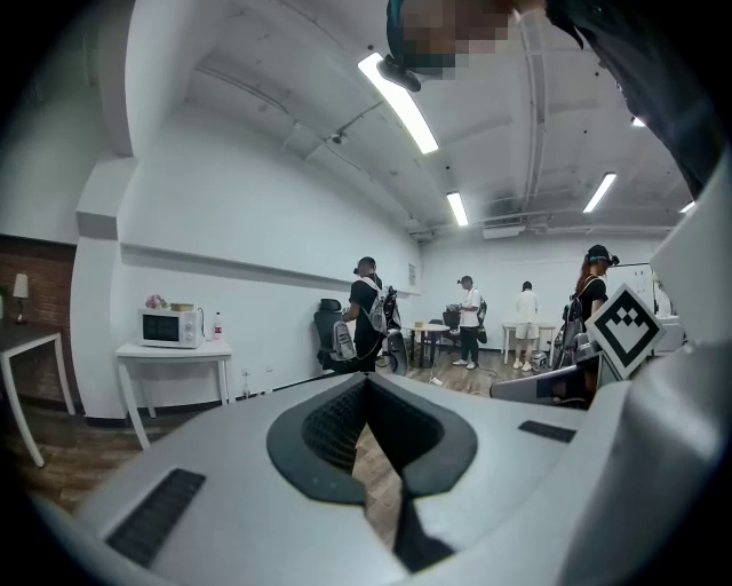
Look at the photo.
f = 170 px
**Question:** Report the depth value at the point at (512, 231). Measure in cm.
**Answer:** 314.6

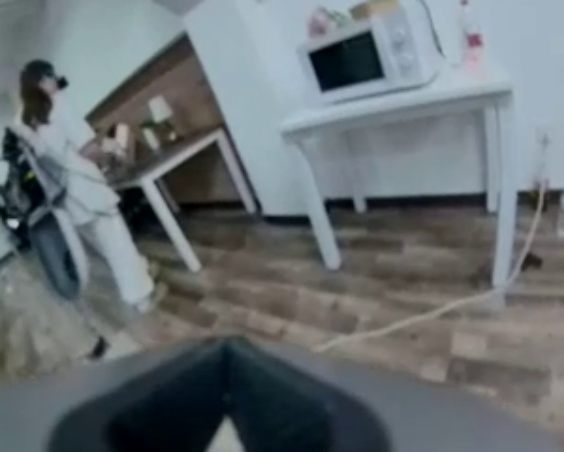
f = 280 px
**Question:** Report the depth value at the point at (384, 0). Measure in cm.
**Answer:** 70.0

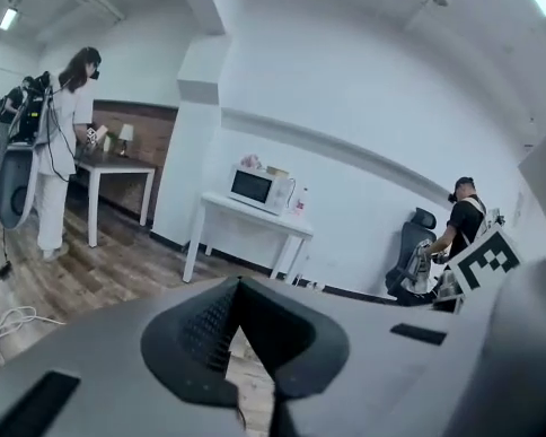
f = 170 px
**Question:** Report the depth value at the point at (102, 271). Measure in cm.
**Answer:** 86.0

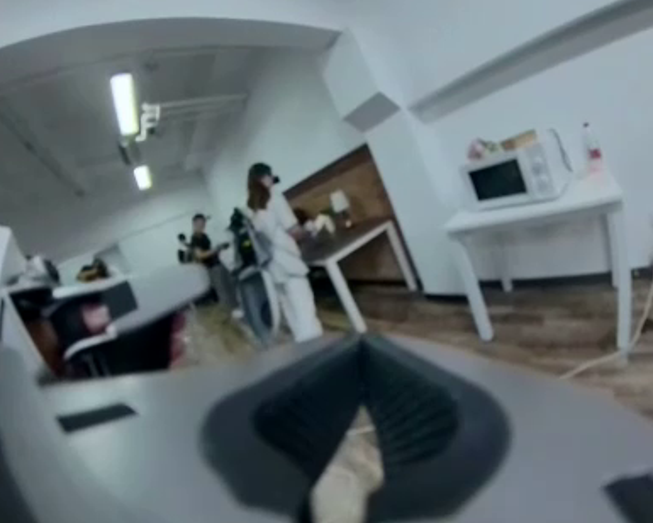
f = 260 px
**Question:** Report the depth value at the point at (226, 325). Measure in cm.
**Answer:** 369.9

